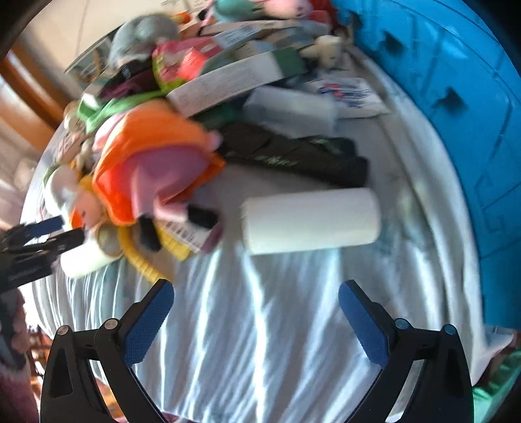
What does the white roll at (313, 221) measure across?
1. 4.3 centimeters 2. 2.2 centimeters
1.
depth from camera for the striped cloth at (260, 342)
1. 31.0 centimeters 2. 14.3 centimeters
2.
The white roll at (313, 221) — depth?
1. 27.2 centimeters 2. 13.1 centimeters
2.
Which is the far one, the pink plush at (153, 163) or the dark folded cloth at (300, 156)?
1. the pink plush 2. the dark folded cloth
2.
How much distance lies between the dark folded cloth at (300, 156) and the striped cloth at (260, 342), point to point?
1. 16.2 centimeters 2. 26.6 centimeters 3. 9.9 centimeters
1.
